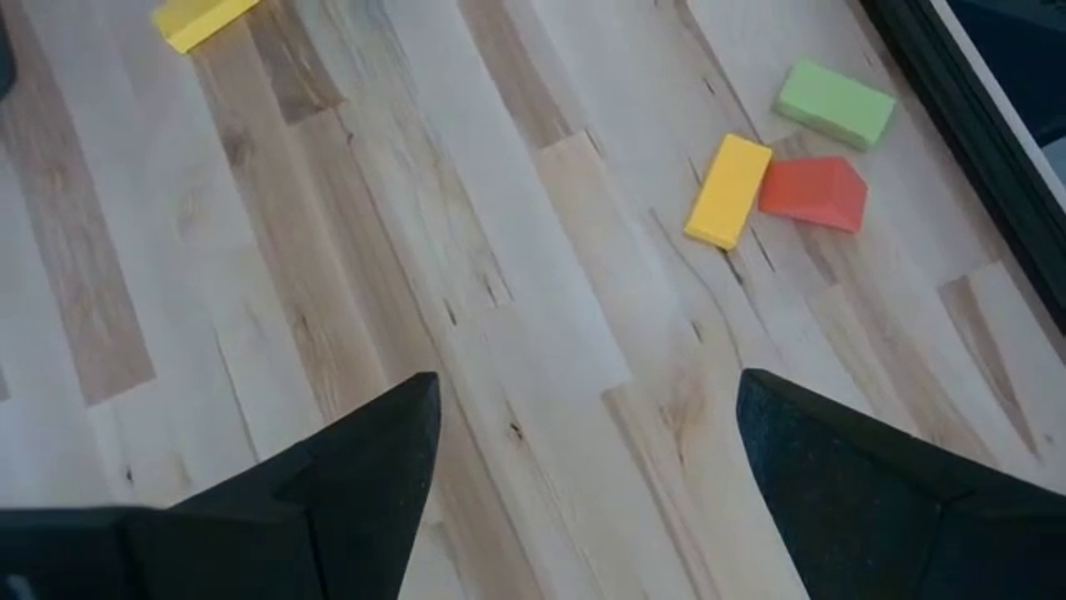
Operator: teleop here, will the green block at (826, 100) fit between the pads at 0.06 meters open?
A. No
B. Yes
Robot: B
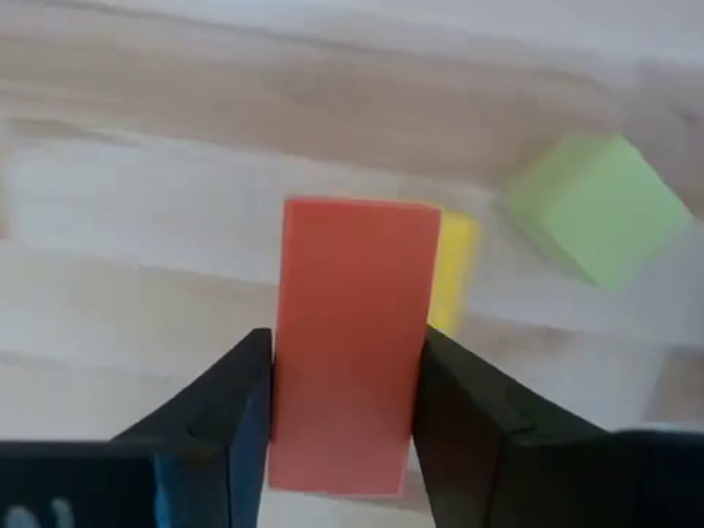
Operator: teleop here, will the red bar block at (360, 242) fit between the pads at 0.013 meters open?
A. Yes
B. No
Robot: B
